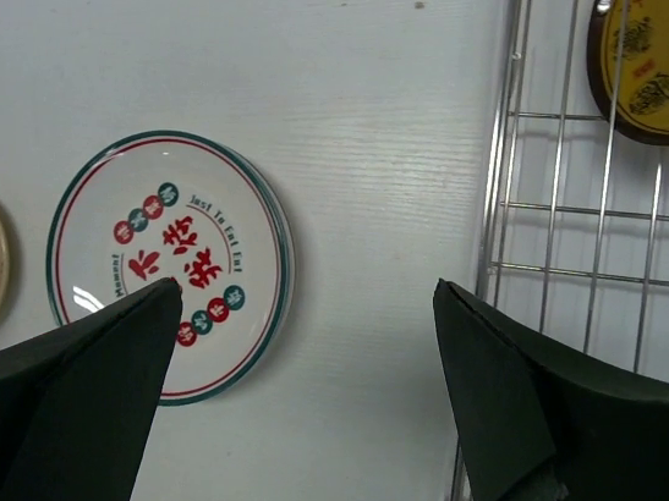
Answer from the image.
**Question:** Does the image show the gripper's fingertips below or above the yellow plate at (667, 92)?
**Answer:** below

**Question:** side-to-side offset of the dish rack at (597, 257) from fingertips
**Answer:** 170 millimeters to the right

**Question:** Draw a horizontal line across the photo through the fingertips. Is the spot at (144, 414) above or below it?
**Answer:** below

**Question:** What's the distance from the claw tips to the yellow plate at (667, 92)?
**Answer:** approximately 220 millimeters

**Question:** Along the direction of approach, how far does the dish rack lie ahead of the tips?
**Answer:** approximately 93 millimeters

